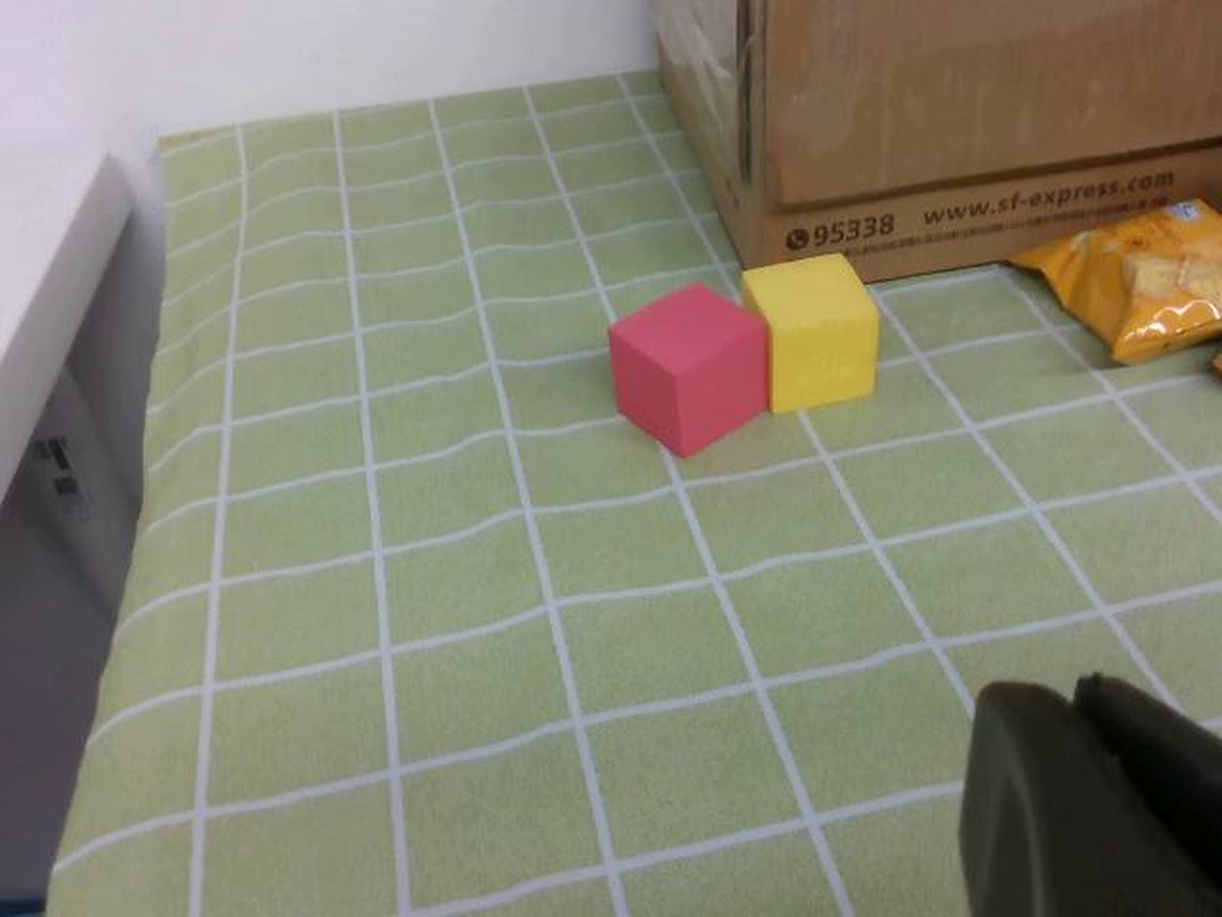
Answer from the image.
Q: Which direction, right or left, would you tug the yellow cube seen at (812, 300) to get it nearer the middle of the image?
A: left
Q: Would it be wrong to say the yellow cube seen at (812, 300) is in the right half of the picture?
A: no
